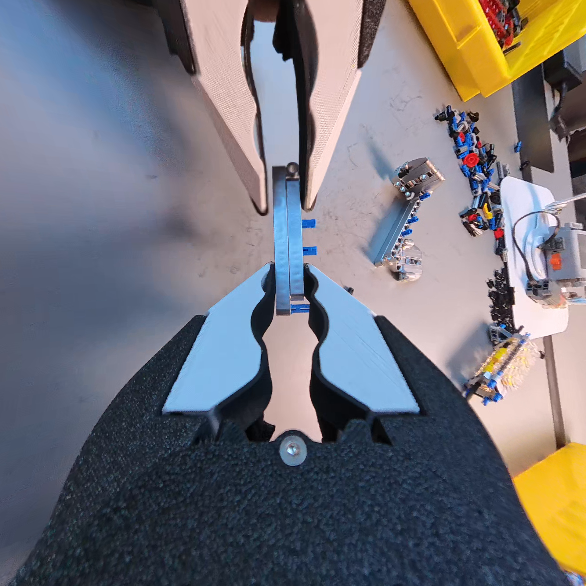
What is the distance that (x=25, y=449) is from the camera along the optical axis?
12.4 cm

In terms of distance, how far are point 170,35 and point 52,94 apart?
103 millimetres

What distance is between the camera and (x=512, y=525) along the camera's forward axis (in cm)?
4.5

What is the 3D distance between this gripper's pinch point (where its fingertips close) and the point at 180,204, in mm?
88

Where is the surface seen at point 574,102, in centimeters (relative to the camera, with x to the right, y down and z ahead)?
(175.1, -118.6, 152.9)

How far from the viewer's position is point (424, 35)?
0.951 feet

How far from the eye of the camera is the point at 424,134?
277 millimetres

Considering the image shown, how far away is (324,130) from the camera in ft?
0.382

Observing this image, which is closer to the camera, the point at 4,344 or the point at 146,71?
the point at 4,344

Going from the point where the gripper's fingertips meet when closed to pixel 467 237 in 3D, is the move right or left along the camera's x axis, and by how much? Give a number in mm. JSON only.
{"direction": "right", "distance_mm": 211}

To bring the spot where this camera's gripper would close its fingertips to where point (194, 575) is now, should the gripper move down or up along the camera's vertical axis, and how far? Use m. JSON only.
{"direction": "down", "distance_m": 0.057}

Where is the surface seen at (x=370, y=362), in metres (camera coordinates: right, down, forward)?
(0.024, 0.022, 0.077)

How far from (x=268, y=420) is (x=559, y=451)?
44.7cm

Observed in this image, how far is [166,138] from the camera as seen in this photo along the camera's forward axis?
0.162 m

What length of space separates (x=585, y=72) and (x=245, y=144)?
7.969ft

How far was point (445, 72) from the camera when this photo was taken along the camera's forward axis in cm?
30.3

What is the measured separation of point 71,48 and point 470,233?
0.385 m

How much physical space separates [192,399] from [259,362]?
0.021 meters

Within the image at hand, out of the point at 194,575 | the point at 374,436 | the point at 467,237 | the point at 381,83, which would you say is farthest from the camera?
the point at 467,237

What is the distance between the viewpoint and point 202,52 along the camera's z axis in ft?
0.303

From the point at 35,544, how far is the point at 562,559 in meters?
0.357

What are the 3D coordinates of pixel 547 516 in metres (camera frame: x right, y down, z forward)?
(0.244, 0.214, 0.235)

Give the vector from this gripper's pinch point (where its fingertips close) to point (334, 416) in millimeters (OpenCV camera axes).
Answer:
(12, 51, -80)

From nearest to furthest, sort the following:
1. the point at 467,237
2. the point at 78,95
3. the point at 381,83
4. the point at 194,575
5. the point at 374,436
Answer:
the point at 194,575, the point at 374,436, the point at 78,95, the point at 381,83, the point at 467,237

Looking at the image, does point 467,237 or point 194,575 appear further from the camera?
point 467,237

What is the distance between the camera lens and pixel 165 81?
6.48 inches

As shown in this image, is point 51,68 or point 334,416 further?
point 51,68
